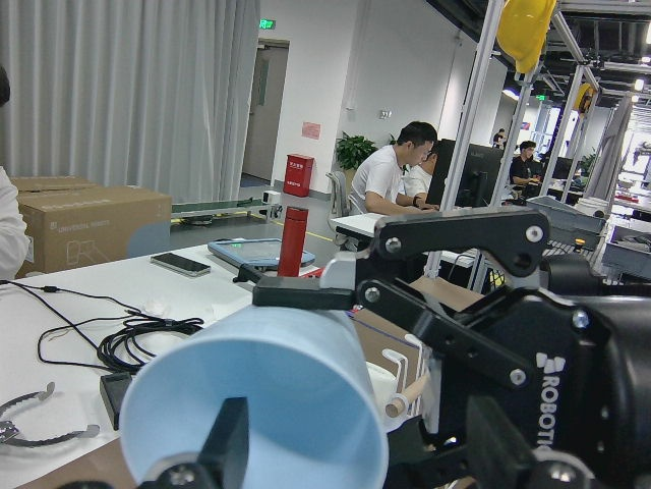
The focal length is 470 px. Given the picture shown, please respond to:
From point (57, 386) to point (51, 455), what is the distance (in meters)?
0.16

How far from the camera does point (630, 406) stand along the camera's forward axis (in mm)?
145

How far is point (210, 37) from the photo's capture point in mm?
4074

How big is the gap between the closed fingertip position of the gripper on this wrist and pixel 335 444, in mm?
29

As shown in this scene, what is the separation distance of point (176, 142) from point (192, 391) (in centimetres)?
424.9

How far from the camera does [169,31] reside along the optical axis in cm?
377.8

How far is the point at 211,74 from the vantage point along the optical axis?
415.9 centimetres

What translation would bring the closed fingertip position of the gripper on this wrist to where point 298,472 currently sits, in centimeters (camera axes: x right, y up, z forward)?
(-2.4, -2.8, 1.8)

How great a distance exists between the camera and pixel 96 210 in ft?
9.00

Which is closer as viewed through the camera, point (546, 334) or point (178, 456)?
point (178, 456)

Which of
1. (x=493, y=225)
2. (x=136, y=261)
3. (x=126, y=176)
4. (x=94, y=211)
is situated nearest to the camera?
(x=493, y=225)

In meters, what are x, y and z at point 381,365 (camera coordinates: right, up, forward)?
(0.098, -0.216, 0.860)

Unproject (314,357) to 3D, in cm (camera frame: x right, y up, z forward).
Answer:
(-0.4, -3.3, 13.9)

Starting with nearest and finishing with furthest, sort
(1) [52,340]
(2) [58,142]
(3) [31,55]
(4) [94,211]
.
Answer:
1. (1) [52,340]
2. (4) [94,211]
3. (3) [31,55]
4. (2) [58,142]

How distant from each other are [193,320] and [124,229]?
2.17m

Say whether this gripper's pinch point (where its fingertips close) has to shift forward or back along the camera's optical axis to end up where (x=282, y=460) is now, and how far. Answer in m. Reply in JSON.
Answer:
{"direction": "forward", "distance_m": 0.022}

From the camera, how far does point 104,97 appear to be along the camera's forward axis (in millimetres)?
3503

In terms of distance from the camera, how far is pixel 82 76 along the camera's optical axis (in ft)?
10.95

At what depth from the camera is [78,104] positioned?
3.36 meters

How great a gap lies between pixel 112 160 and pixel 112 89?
0.53 m

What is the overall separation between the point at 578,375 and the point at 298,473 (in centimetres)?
10.8

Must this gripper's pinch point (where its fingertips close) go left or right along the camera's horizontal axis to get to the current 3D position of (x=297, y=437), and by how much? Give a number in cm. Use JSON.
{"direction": "left", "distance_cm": 2.5}

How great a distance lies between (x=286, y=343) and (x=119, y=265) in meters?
1.27

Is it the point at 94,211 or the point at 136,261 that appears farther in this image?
the point at 94,211

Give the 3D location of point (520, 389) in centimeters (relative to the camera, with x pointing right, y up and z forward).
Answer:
(6.9, -5.1, 16.9)

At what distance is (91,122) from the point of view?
346.4 cm
